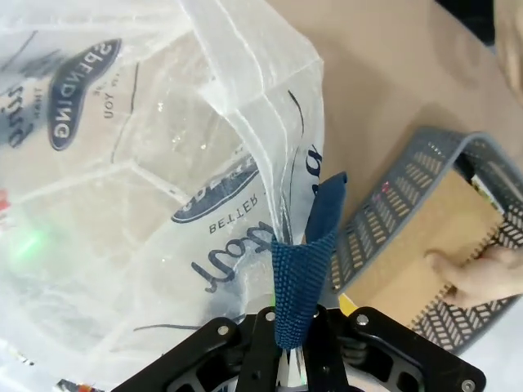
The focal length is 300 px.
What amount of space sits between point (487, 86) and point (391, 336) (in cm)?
34.3

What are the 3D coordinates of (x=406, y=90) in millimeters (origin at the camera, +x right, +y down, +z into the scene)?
(149, -114, 268)

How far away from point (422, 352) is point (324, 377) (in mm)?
35

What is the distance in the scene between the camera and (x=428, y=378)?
66 millimetres

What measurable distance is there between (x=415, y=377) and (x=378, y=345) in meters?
0.017

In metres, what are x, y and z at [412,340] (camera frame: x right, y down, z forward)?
(0.050, 0.046, 0.082)

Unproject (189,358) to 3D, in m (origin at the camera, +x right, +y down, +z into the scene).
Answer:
(-0.022, 0.048, 0.081)

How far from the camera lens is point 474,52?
9.91 inches

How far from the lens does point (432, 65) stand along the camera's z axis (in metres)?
0.258

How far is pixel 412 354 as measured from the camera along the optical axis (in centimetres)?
7.7

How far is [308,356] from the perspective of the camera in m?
0.081

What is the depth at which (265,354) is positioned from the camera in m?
0.082

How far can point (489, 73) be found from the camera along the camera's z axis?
10.22 inches

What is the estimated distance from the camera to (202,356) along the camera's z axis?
0.271ft

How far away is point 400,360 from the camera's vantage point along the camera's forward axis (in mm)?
78
